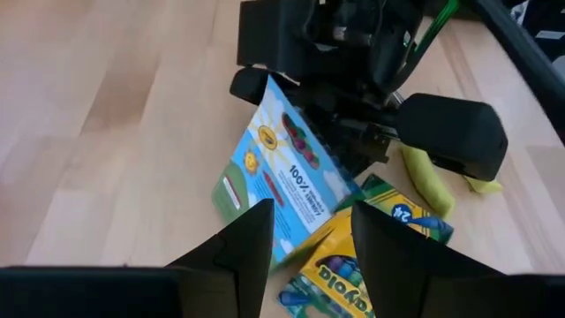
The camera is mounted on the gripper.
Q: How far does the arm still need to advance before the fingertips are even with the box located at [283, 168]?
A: 0.04 m
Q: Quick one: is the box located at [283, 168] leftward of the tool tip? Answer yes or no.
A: yes
